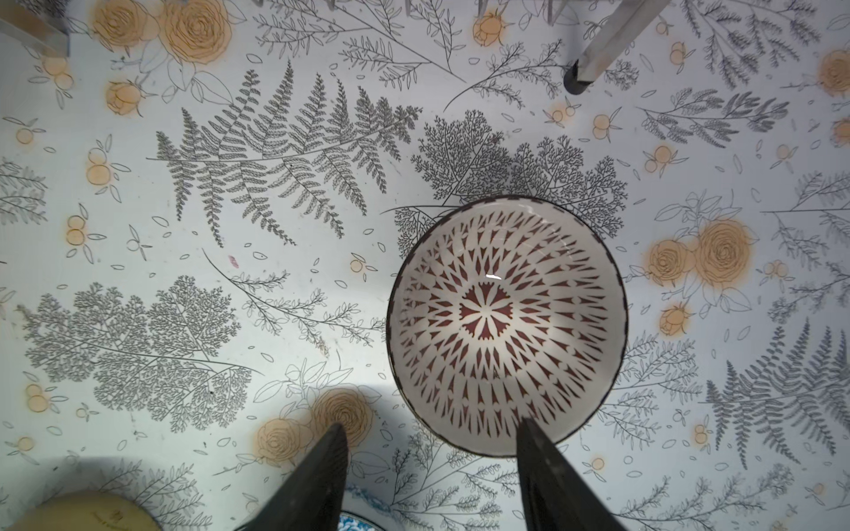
find the forward offset of the white patterned bowl at (x=509, y=316) from the fingertips along the tool axis
Give it in cm. Digits only.

9.0

Do I correct left or right to get aligned with the white patterned bowl at (x=509, y=316)?

right

